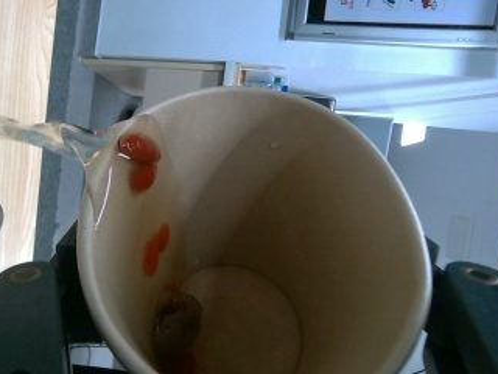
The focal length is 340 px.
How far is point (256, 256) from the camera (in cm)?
15.5
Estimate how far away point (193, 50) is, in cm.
144.9
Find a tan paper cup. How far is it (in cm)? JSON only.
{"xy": [294, 253], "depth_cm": 13.1}
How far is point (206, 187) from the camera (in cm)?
12.5
